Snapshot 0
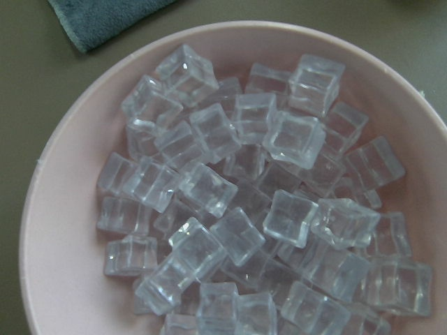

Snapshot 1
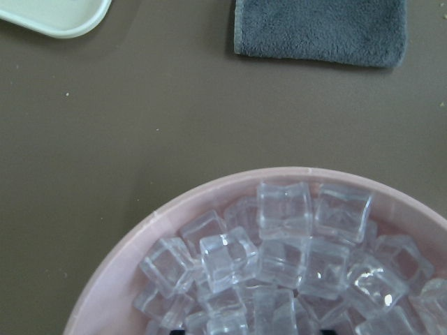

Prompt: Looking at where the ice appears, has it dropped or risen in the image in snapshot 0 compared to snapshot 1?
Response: risen

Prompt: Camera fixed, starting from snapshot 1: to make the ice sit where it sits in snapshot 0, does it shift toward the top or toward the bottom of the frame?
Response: toward the top

